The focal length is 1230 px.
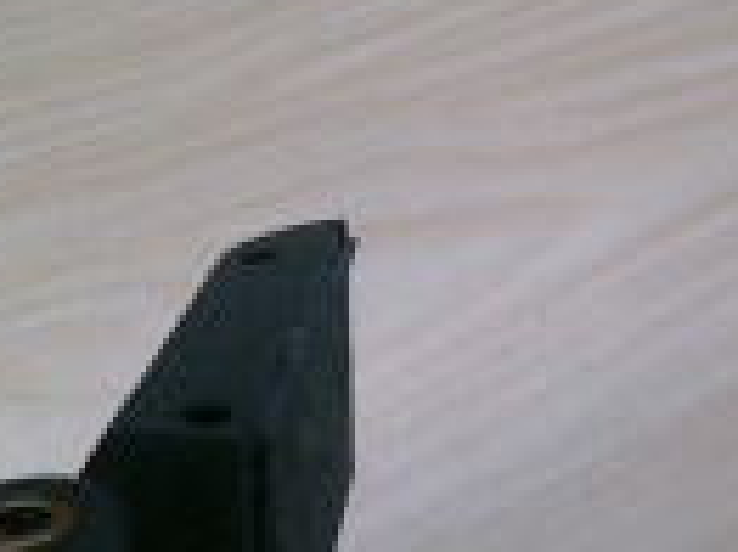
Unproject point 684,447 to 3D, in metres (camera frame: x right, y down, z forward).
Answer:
(0.057, 0.031, 0.216)

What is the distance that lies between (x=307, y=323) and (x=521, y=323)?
0.138 m

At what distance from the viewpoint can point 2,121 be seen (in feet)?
0.838

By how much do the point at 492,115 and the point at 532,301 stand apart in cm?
5.0

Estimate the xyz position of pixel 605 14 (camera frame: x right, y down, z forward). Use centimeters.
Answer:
(5.7, -6.2, 28.7)

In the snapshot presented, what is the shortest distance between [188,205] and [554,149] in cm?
7.7

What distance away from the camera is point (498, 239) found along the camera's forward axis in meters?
0.243

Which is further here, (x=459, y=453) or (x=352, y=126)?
(x=352, y=126)

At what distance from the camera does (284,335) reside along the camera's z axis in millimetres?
93

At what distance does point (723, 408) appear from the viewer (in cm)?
22.1

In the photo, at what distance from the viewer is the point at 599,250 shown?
24.3 cm

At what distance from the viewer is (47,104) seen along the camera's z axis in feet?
0.850

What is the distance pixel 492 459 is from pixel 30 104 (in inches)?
4.74

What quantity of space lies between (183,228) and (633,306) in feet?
0.289

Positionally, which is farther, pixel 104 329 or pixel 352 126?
pixel 352 126

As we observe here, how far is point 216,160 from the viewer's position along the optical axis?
25.2 cm

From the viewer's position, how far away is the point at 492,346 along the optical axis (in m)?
0.227

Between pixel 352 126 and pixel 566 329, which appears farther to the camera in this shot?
pixel 352 126

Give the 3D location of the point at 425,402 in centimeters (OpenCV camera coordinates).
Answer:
(1.1, 2.3, 21.9)

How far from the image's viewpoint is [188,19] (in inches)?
10.88
